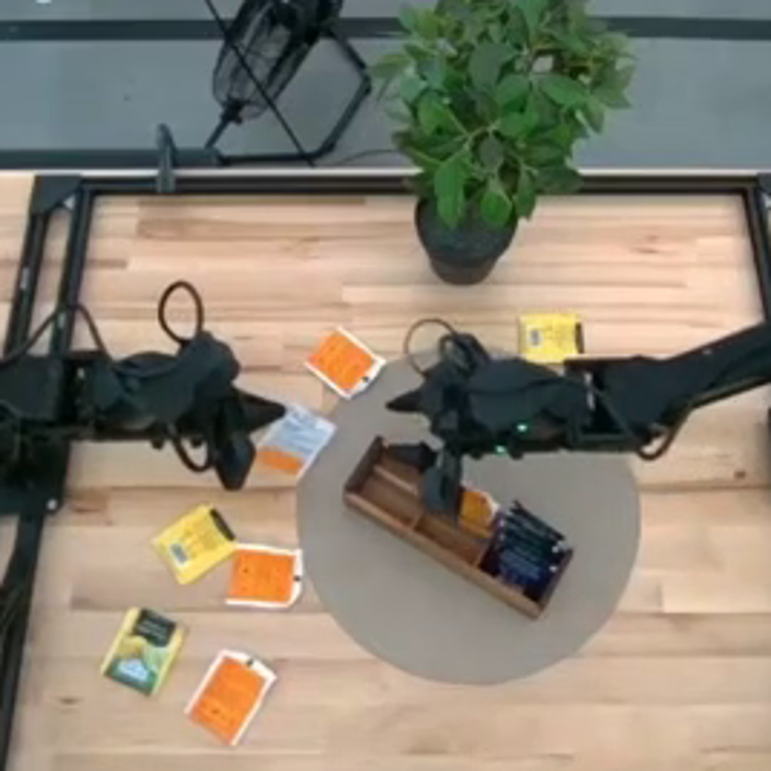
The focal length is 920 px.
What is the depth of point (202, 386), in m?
0.890
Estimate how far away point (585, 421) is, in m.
0.781
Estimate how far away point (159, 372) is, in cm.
82.2
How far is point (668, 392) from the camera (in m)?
0.763
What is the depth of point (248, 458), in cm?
87.9
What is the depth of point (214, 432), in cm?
91.9
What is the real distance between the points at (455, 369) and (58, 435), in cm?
36.7
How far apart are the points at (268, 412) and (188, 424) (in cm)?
9.6
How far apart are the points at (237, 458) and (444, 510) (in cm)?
20.4
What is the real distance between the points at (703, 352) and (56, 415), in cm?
56.8
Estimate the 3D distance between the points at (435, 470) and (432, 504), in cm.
3.1
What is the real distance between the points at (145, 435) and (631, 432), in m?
0.459
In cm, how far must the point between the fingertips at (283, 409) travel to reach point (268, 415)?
2.5
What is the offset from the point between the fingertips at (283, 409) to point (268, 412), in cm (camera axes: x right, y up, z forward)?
-1.2, -0.1, -2.5
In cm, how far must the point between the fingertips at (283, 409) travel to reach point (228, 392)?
7.0
